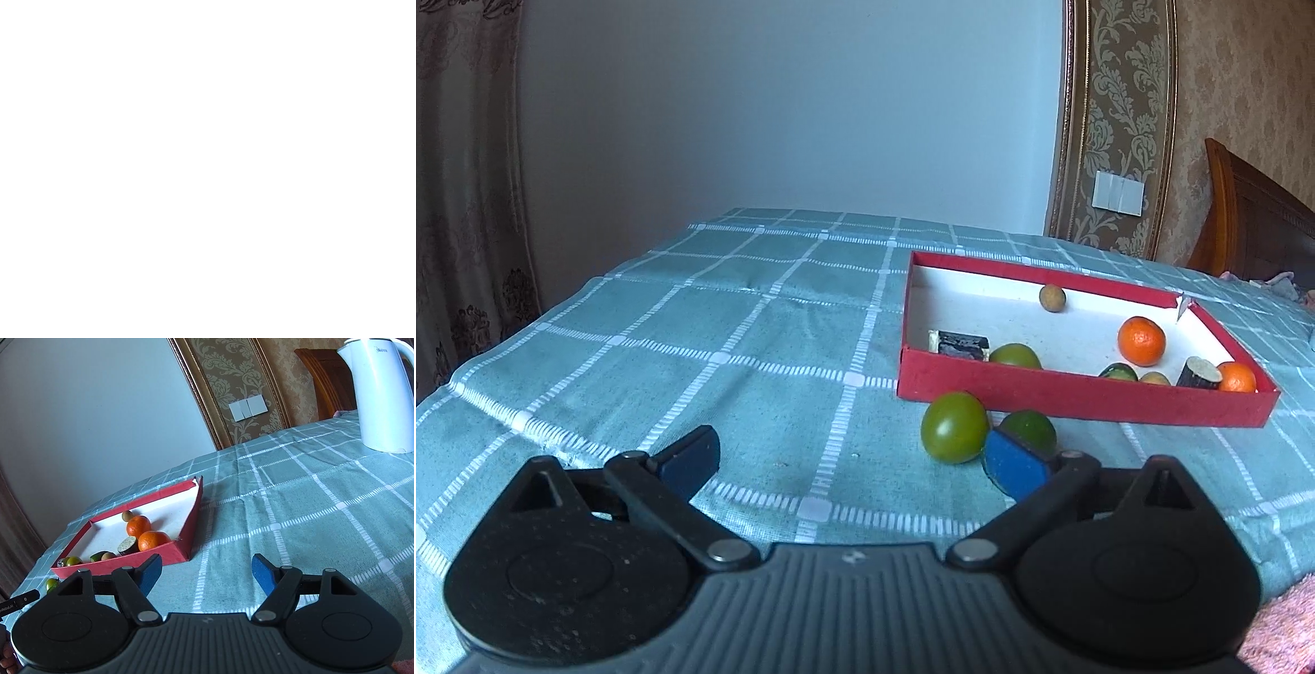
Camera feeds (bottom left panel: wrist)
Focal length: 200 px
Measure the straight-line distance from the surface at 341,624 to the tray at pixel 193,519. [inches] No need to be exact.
roughly 10 in
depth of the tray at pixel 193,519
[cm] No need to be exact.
roughly 28 cm
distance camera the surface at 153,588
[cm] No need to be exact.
roughly 22 cm
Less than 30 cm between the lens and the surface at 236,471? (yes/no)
no
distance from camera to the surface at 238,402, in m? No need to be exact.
roughly 0.81 m
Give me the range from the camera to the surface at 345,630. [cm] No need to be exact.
roughly 4 cm
